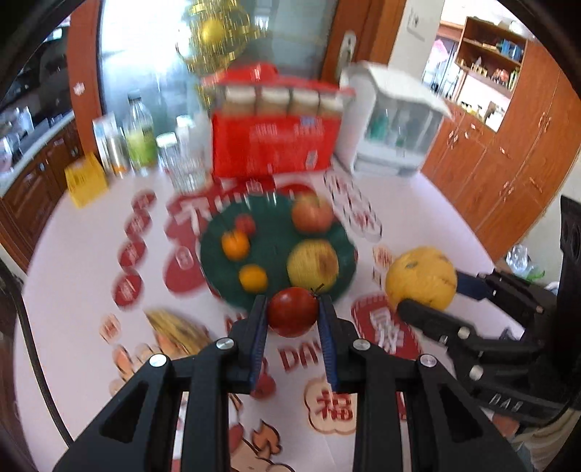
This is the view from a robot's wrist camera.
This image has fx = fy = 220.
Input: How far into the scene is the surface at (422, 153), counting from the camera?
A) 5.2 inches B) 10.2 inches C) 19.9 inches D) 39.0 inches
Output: C
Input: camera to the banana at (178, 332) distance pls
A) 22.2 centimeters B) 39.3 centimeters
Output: A
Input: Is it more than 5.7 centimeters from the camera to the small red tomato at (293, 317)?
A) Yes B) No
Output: A
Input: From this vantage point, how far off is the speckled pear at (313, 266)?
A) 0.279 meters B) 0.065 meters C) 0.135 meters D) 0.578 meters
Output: A
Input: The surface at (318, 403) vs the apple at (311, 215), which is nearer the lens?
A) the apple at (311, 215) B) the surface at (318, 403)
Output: B
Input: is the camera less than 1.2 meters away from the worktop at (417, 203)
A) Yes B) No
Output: A
